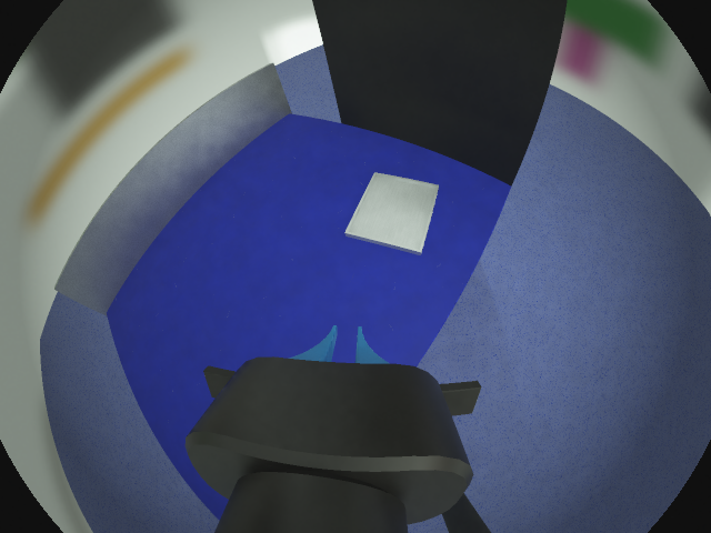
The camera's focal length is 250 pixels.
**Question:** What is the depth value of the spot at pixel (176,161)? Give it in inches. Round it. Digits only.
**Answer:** 22

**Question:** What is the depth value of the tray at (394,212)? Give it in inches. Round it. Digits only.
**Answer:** 19

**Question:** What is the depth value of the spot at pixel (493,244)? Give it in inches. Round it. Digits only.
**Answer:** 50

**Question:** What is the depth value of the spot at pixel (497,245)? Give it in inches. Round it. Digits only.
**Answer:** 49

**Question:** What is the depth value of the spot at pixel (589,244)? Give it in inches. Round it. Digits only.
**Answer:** 45

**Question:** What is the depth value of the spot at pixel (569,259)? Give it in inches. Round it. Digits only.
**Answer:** 44

